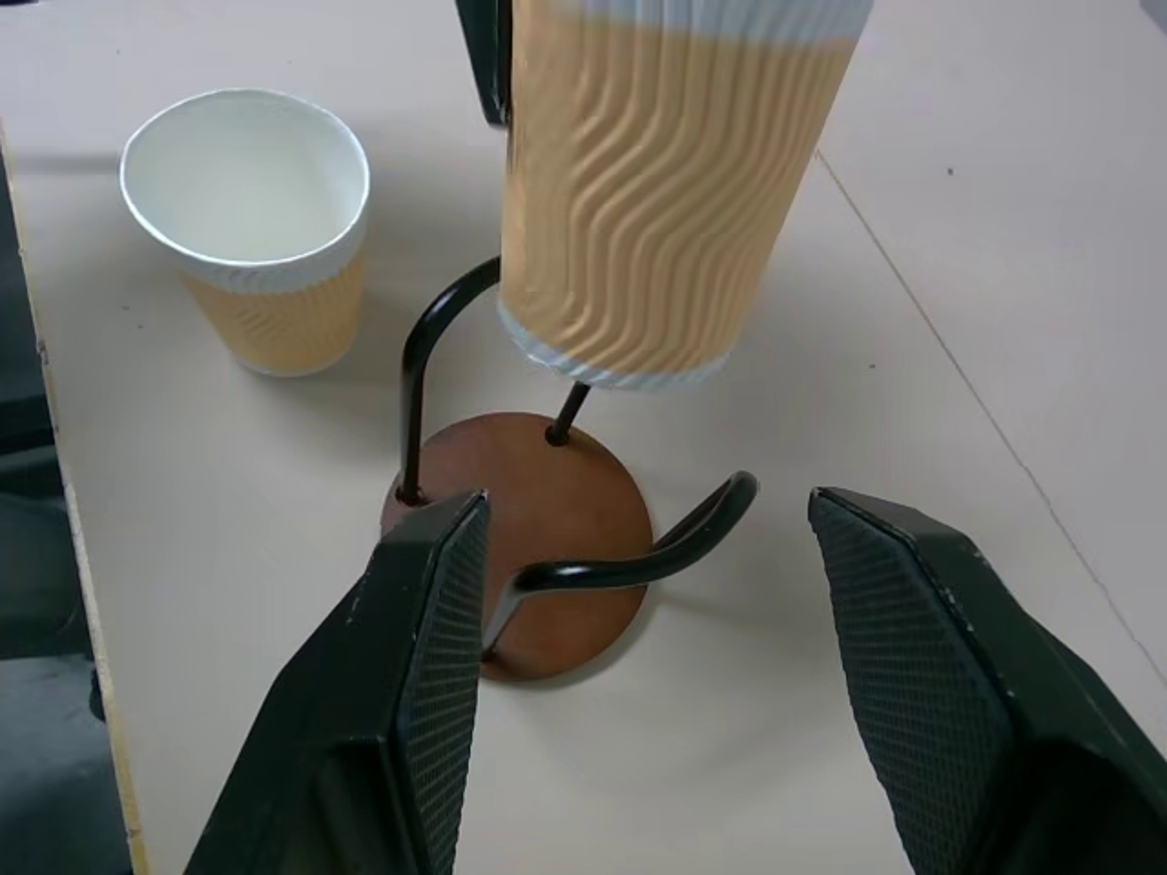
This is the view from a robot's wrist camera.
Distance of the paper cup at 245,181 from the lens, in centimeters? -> 26.6 centimeters, roughly.
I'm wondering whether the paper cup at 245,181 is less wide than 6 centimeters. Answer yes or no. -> no
